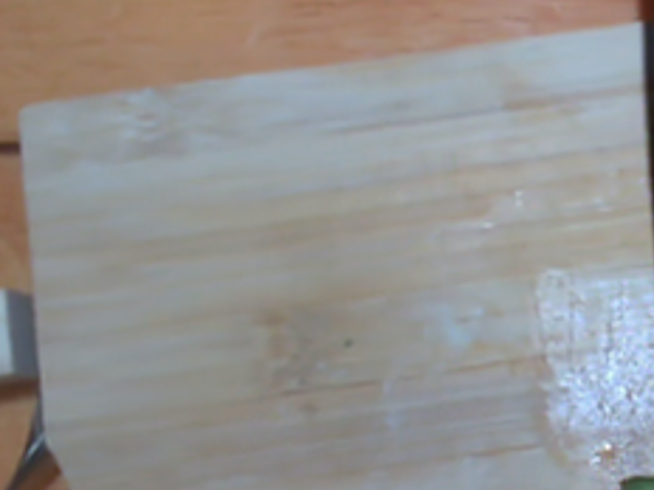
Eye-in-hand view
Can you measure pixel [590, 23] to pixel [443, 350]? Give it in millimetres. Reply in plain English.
That's roughly 89 mm.
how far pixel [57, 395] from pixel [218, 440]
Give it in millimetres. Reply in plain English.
Estimated: 37 mm.
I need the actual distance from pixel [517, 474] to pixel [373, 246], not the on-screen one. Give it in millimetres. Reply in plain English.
Best guess: 60 mm.
